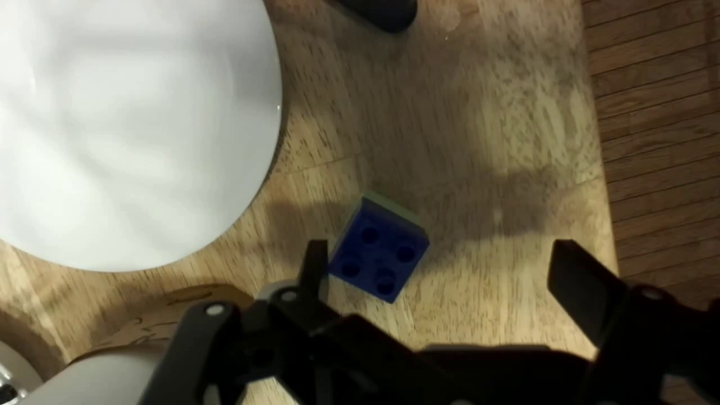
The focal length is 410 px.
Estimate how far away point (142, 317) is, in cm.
19.4
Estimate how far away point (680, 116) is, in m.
1.078
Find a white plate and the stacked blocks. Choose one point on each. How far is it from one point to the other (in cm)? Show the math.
White plate: pixel (130, 130), depth ≈ 19.3 cm
Stacked blocks: pixel (379, 250), depth ≈ 17.0 cm
Offset in the image plane ≈ 12.8 cm
Depth offset = 19.3 - 17.0 = 2.3 cm
Distance = √(offset in the image plane² + depth offset²) = √(12.8² + 2.3²) = 13.0 cm
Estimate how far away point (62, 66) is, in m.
0.188
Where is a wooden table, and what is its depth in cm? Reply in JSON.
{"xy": [507, 107], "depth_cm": 19.0}
